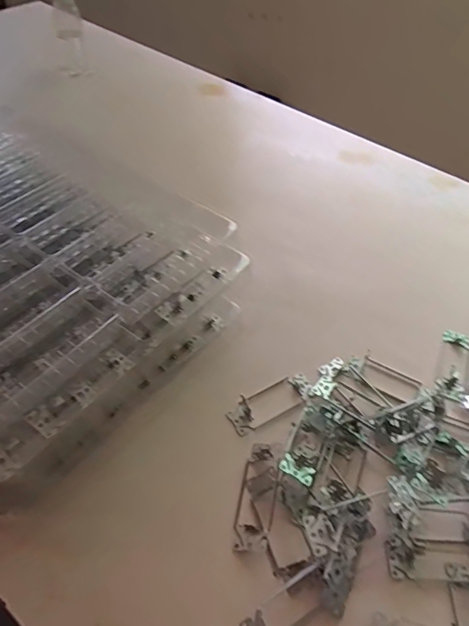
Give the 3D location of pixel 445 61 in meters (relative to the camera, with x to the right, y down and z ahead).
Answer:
(0.531, -0.634, 1.184)

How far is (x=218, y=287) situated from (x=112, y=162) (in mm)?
320

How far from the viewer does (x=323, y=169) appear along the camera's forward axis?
879 mm

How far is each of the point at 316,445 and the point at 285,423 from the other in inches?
1.64

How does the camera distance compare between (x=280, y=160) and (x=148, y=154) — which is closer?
(x=148, y=154)

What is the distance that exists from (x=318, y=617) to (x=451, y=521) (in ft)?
0.514

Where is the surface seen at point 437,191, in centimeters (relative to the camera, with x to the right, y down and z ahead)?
(33.9, -20.2, 78.3)

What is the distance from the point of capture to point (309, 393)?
1.771 feet

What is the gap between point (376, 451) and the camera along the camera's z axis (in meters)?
0.492

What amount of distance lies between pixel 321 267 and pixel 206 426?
34.7 cm

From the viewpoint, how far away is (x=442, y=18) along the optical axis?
109.7cm

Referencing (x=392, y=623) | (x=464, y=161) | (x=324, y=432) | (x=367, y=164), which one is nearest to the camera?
(x=392, y=623)

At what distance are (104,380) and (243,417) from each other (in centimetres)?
15.8

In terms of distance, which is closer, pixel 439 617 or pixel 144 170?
pixel 439 617

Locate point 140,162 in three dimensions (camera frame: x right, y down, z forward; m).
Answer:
(-0.154, -0.245, 0.766)

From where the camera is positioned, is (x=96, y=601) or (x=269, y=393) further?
(x=269, y=393)

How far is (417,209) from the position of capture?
757 mm

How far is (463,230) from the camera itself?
742mm

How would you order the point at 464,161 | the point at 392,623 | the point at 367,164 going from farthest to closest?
1. the point at 464,161
2. the point at 367,164
3. the point at 392,623

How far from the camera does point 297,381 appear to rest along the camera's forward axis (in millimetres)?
547

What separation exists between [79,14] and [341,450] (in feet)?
3.543

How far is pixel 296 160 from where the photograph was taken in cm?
87.8

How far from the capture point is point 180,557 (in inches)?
17.17
